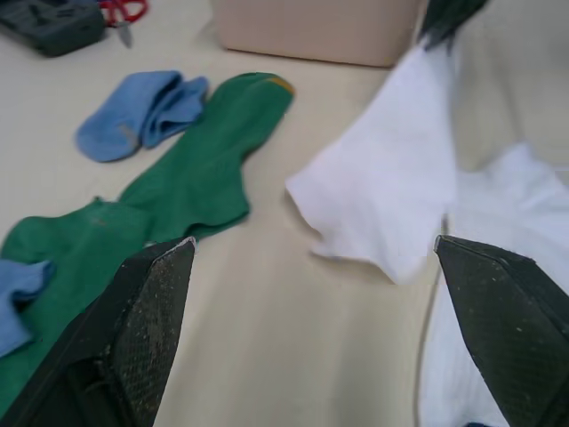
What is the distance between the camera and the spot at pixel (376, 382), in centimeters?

16.8 cm

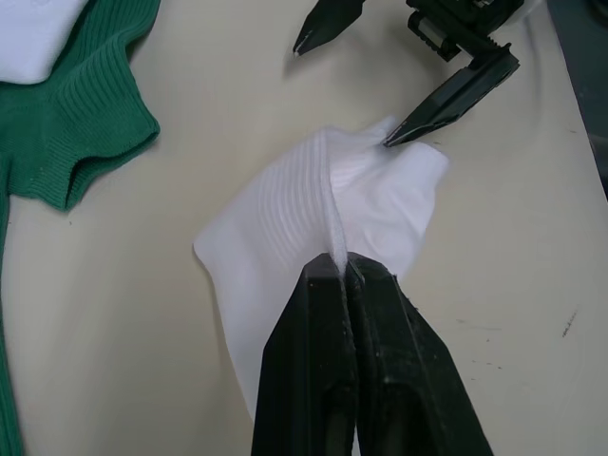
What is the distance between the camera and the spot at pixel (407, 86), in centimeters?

23.2 cm

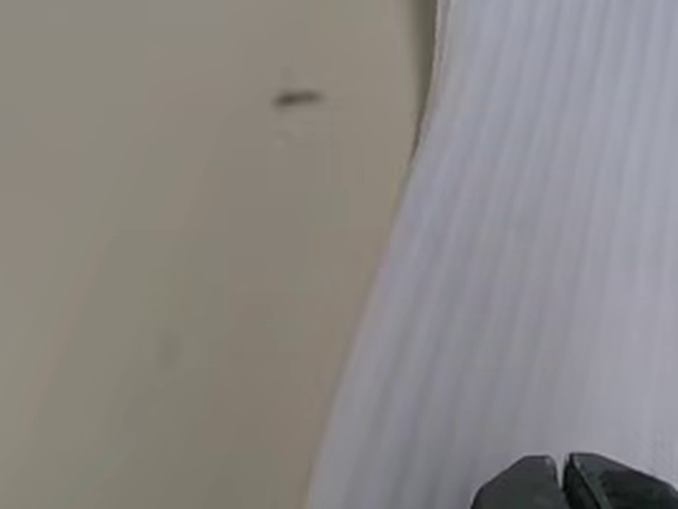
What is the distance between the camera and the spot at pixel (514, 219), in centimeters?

11.7 cm

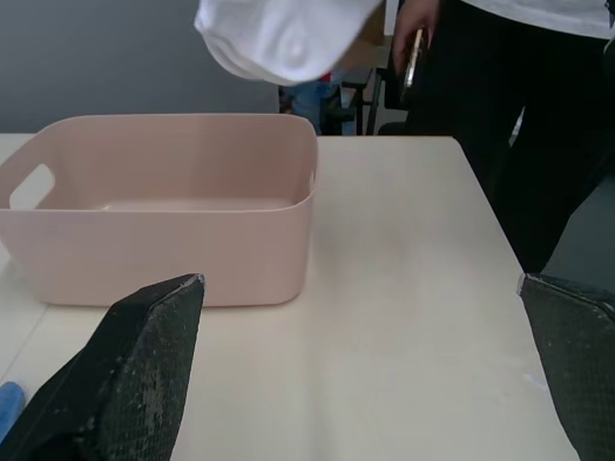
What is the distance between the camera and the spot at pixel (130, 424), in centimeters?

6.2 cm

